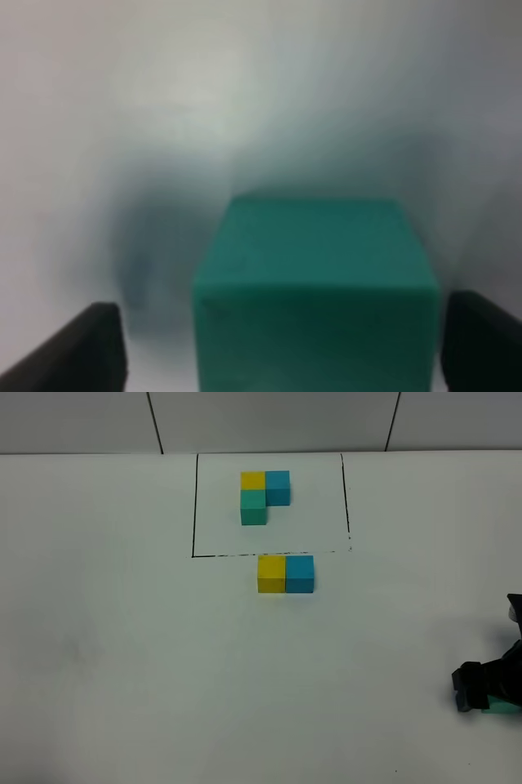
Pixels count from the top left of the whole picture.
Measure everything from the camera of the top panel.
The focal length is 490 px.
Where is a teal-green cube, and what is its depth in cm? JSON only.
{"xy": [314, 286], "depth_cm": 8.5}
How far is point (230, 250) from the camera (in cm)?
9.7
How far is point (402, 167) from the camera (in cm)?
11.5
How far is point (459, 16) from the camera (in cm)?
10.3
